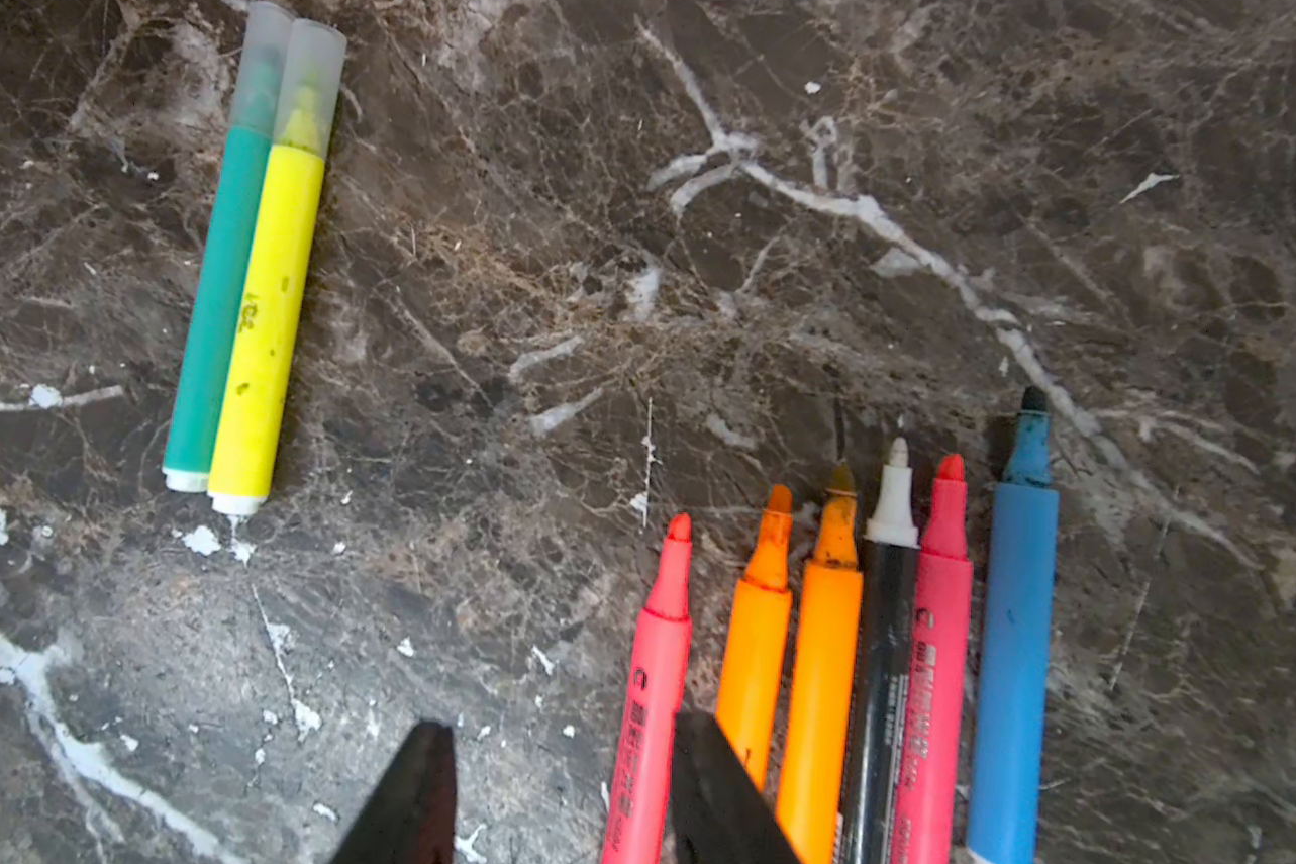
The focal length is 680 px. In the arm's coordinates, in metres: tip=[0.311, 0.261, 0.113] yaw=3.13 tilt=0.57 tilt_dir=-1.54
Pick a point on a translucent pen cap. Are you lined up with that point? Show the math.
Translucent pen cap: pixel (318, 46)
Where the gripper would land: (575, 597)
Offset right in the image ≈ -0.075 m
Offset up in the image ≈ 0.148 m
Image right, in the arm's axes = (cos(yaw), sin(yaw)) = (cos(3.13), sin(3.13)) = (-1.000, 0.012)
Image up, in the arm's axes = (-sin(yaw), cos(yaw)) = (-0.012, -1.000)
Move = offset right · image right + offset up · image up = -0.075 · (-1.000, 0.012) + 0.148 · (-0.012, -1.000) = (0.073, -0.149) m
Goal = tip + move = (0.311, 0.261) + (0.073, -0.149) = (0.384, 0.112) m
Length of the move = √(0.073² + (-0.149)²) = 0.166 m
Lined up (within 0.02 m)? 0.166 ≥ 0.02, so no
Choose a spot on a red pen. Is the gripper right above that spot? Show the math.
Red pen: pixel (656, 678)
Where the gripper would land: (575, 597)
Offset right in the image ≈ 0.022 m
Offset up in the image ≈ -0.018 m
Image right, in the arm's axes = (cos(yaw), sin(yaw)) = (cos(3.13), sin(3.13)) = (-1.000, 0.012)
Image up, in the arm's axes = (-sin(yaw), cos(yaw)) = (-0.012, -1.000)
Move = offset right · image right + offset up · image up = 0.022 · (-1.000, 0.012) + (-0.018) · (-0.012, -1.000) = (-0.022, 0.018) m
Goal = tip + move = (0.311, 0.261) + (-0.022, 0.018) = (0.289, 0.279) m
Length of the move = √((-0.022)² + 0.018²) = 0.028 m
Lined up (within 0.02 m)? 0.028 ≥ 0.02, so no
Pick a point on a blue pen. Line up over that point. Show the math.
Blue pen: pixel (1025, 501)
Where the gripper would land: (575, 597)
Offset right in the image ≈ 0.123 m
Offset up in the image ≈ 0.027 m
Image right, in the arm's axes = (cos(yaw), sin(yaw)) = (cos(3.13), sin(3.13)) = (-1.000, 0.012)
Image up, in the arm's axes = (-sin(yaw), cos(yaw)) = (-0.012, -1.000)
Move = offset right · image right + offset up · image up = 0.123 · (-1.000, 0.012) + 0.027 · (-0.012, -1.000) = (-0.123, -0.026) m
Goal = tip + move = (0.311, 0.261) + (-0.123, -0.026) = (0.188, 0.235) m
Length of the move = √((-0.123)² + (-0.026)²) = 0.126 m
Lined up already (within 0.02 m)? 0.126 ≥ 0.02, so no
